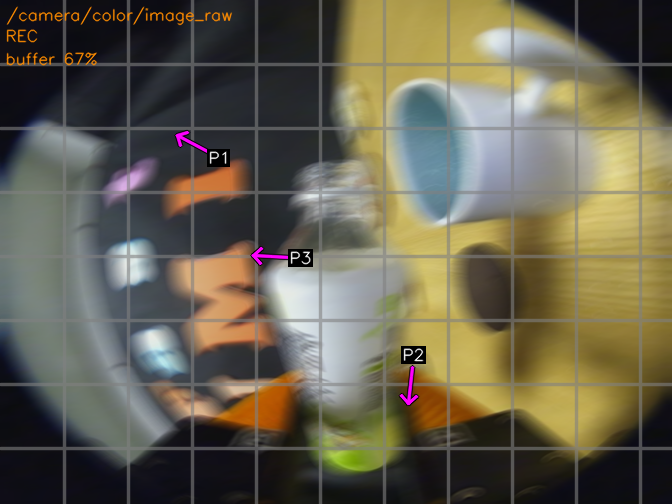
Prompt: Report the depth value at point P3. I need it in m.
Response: 0.679

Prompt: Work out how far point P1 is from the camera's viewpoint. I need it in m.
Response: 0.743

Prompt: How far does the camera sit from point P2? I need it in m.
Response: 0.091

